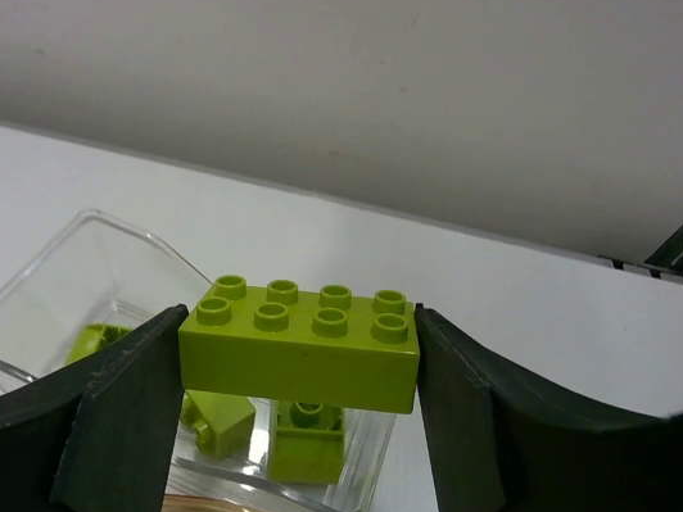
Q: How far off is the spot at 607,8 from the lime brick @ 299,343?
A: Roughly 27.3cm.
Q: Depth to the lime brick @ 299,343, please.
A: Estimated at 12.8cm.
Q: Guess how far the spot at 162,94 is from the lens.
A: Roughly 35.4cm from the viewpoint.
